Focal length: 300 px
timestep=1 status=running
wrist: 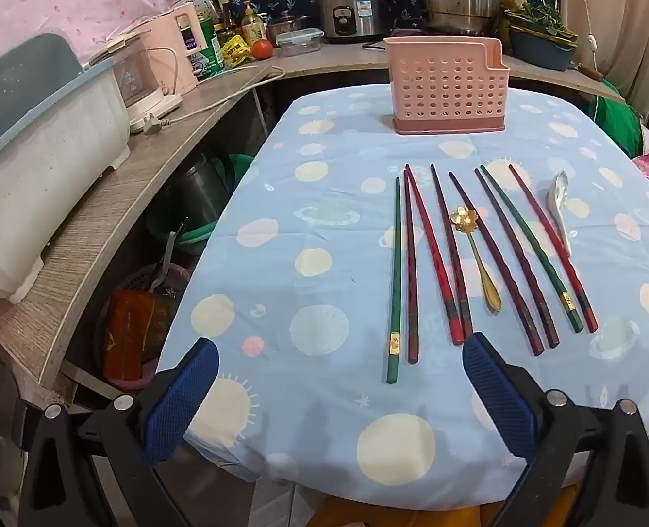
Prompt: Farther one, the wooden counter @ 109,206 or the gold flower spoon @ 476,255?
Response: The wooden counter

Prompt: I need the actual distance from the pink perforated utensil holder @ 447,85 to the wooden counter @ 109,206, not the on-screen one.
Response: 48.5 cm

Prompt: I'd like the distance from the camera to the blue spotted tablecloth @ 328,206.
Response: 32.7 cm

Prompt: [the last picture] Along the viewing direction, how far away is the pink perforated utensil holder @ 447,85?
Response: 33.7 cm

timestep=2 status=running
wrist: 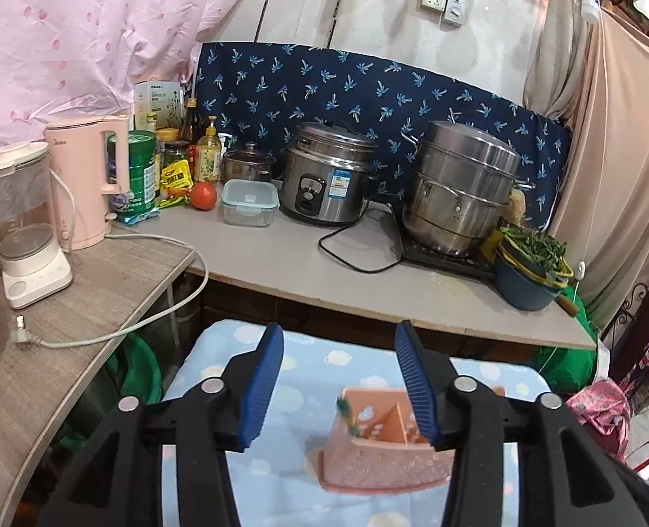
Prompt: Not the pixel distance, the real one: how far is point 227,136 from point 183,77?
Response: 31.6 cm

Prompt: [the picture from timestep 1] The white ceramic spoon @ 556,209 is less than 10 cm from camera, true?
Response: Nope

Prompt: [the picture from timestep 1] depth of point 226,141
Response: 77.8 cm

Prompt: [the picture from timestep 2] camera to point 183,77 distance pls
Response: 85.8 cm

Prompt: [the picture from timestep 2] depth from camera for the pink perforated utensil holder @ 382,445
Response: 20.7 cm

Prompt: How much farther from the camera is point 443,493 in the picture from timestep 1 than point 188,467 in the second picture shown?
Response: 9.0 cm

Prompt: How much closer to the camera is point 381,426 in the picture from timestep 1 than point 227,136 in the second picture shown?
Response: 74.9 cm

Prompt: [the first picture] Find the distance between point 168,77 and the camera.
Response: 55.6 cm

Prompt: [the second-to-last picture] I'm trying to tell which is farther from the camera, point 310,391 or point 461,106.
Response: Point 461,106

